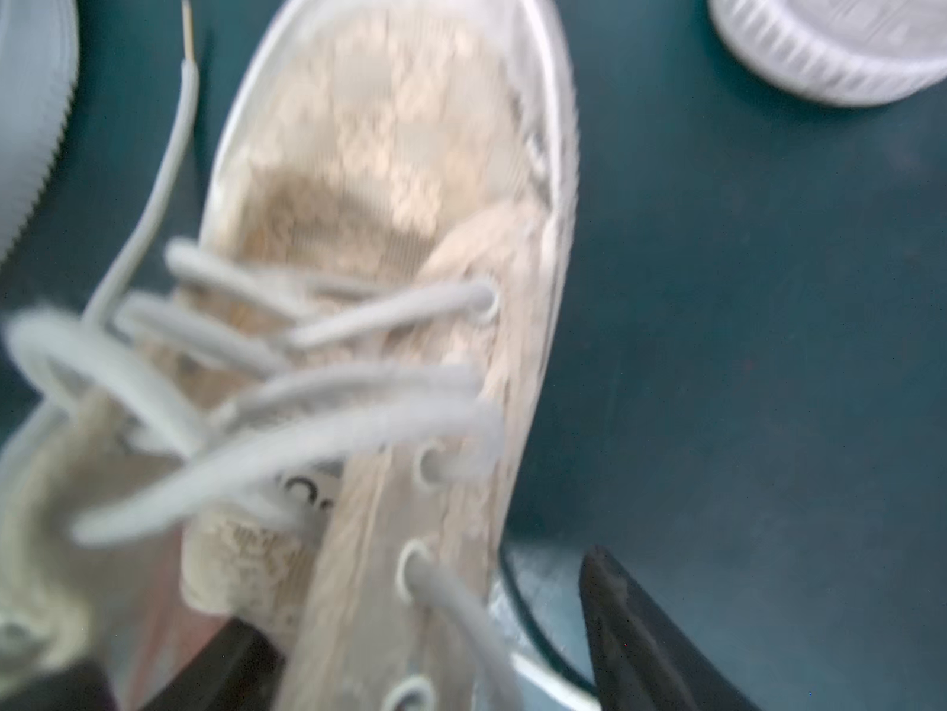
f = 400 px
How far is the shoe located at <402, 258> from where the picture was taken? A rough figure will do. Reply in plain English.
In camera coordinates, the shoe located at <402, 258> has a depth of 0.10 metres.
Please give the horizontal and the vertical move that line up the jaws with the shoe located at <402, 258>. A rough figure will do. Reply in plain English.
Before approaching the shoe located at <402, 258>, the arm must first move 0.01 metres to the left and 0.06 metres up.
